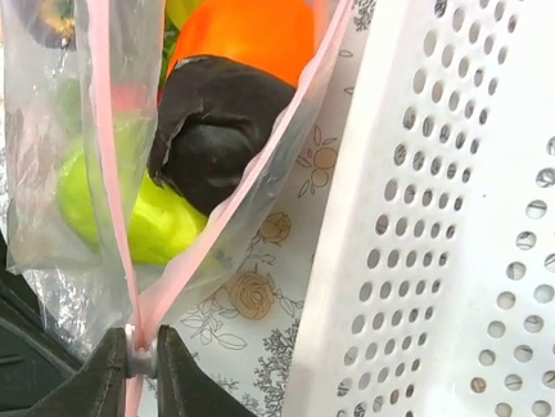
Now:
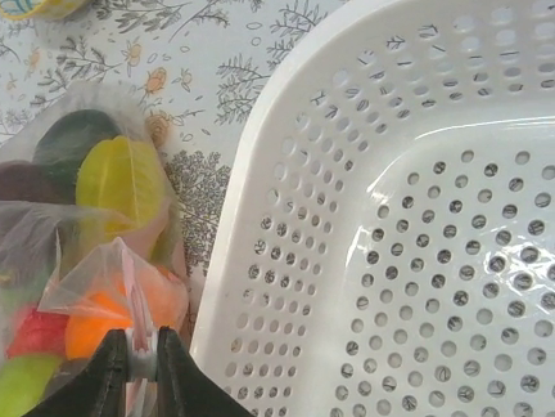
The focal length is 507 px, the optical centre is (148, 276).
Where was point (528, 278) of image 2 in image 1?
out of view
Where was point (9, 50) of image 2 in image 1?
out of view
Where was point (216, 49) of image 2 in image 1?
out of view
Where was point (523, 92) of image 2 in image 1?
out of view
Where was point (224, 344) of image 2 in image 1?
out of view
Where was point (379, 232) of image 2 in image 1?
out of view
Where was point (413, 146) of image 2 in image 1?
out of view
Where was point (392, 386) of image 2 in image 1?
out of view
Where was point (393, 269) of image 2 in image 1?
out of view
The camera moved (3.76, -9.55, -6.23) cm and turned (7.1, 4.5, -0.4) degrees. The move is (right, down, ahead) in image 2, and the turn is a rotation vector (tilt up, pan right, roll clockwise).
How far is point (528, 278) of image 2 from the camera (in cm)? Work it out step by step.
Same point in image 1: out of view, so can't triangulate
Depth by eye ~ 21.5 cm
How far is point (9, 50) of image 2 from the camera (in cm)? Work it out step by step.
Same point in image 1: out of view, so can't triangulate
Depth by eye ~ 51.5 cm
